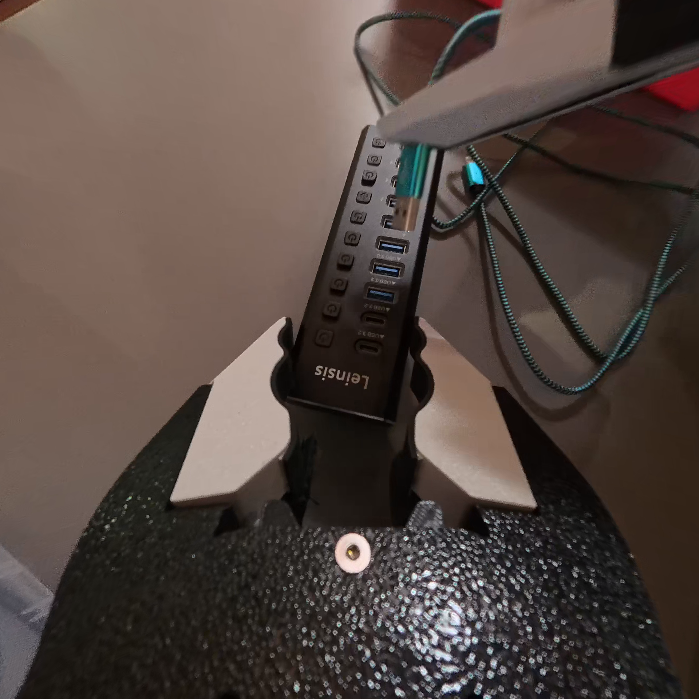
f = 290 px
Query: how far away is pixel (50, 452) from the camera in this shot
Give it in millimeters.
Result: 139 mm.
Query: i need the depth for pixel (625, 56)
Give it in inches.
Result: Pixel (625, 56) sits about 2.4 in away.
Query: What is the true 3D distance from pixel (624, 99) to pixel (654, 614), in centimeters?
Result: The distance is about 33.3 cm.
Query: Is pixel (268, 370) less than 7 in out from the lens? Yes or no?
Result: yes
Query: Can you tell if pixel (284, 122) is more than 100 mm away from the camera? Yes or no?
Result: yes
